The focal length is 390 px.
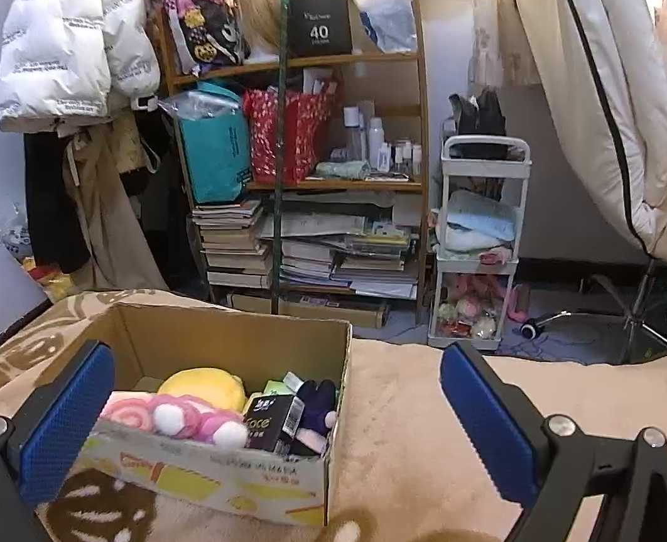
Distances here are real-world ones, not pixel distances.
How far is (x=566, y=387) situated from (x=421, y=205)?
73.2 centimetres

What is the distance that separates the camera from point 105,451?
0.25 meters

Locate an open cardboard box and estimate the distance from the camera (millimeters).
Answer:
(218, 481), 235 millimeters

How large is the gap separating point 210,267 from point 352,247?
1.469 ft

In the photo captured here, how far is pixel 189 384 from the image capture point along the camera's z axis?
0.34 meters

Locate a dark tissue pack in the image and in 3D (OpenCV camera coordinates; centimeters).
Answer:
(271,421), at (-4.3, 11.3, 27.1)

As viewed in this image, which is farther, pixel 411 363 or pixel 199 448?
pixel 411 363

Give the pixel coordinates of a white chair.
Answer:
(657, 66)

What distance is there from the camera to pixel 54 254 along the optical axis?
3.113ft

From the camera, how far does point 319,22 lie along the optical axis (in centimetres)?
79.4

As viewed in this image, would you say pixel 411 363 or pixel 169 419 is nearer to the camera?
pixel 169 419

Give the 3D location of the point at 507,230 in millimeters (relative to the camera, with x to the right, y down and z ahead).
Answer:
(414, -87, 852)

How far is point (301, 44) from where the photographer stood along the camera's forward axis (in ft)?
2.71

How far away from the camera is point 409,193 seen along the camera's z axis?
3.324 ft

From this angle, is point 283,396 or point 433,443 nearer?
point 283,396

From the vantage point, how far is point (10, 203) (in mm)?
935

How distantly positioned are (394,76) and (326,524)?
3.660ft

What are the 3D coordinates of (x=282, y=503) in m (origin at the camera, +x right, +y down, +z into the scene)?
(-0.030, 0.168, 0.241)

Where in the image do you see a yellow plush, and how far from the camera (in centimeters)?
(205, 387), 33.6 centimeters

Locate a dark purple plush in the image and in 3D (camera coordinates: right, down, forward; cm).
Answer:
[318, 402], at (-1.0, 10.7, 30.4)

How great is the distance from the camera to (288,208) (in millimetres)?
1107

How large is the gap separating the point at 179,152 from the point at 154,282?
42.4cm
